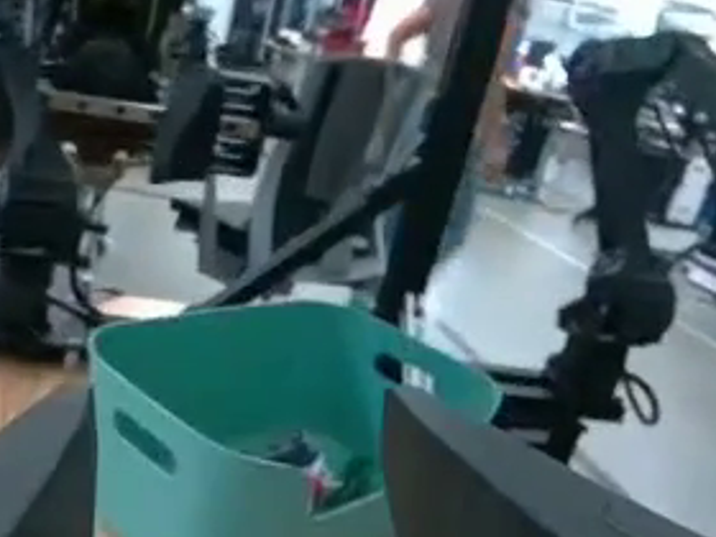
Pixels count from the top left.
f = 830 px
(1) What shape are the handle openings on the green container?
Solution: They are elongated slots with rounded ends.
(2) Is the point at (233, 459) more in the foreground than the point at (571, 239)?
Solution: yes
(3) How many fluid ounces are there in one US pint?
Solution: There are 16 US fluid ounces in one US pint.
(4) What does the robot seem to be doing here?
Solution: It seems to be handling a green bin with its gripper, perhaps to move it or to put things in or take them out.
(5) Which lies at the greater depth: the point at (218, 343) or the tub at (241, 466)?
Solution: the point at (218, 343)
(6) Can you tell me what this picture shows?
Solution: A blurry view from a gripper shows a green bin with a few small items inside, with black robot arms, a grey chair and a busy workshop-like room behind it.
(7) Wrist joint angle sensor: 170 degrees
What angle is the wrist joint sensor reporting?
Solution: 170 degrees
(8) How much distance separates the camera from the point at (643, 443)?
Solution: approx. 3.164 m
